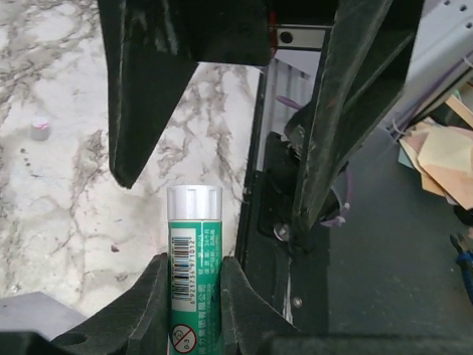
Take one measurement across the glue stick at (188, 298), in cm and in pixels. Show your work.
Physical size ≈ 1.3 cm
Endpoints: (170, 298), (219, 298)
Size in the image = 219 − 170 = 49 px
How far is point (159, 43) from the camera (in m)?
0.157
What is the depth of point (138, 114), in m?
0.153
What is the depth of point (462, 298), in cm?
62.8
